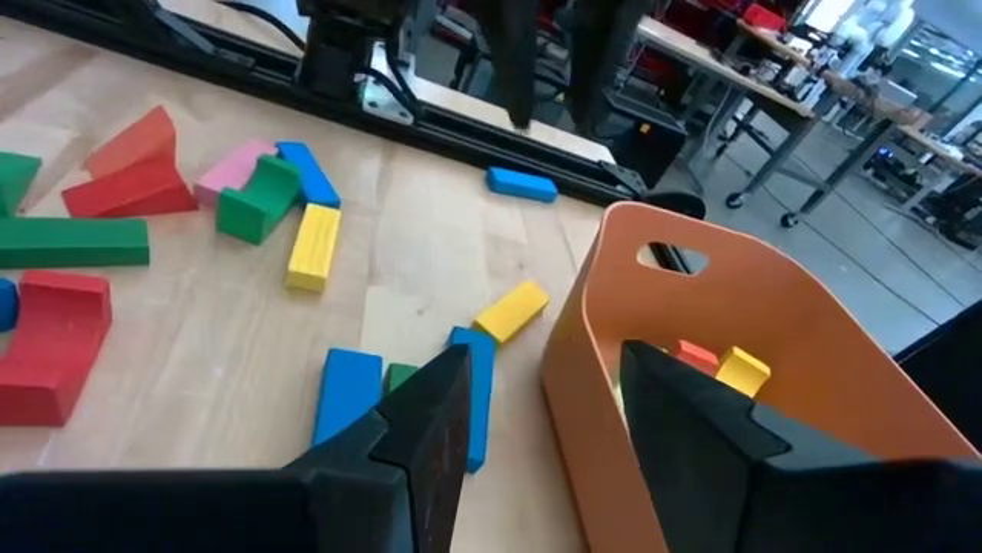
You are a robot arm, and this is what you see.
Would a rightward swipe starting at the green block at pixel (250, 209), as seen by the camera, head toward the red block at pixel (66, 309)? Answer in JSON. Answer: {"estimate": "no"}
Which way would a fan aimed from the red block at pixel (66, 309) at the long yellow block at pixel (309, 269) push the air, left or right as seen by the camera? Answer in JSON. Answer: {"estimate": "right"}
If y increases upward from the bottom of the image, is the y of the pink block at pixel (230, 174) minus the y of the long yellow block at pixel (309, 269) negative or positive? Answer in JSON. Answer: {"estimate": "positive"}
Suppose one were moved onto the camera's line of sight to the other, both keeping their distances. Which of the pink block at pixel (230, 174) or the red block at pixel (66, 309) would do the blocking? Answer in JSON. Answer: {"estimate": "the red block"}
Pulling the green block at pixel (250, 209) to centre it in the picture: is the leading edge its right or left side? Answer in JSON. Answer: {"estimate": "right"}
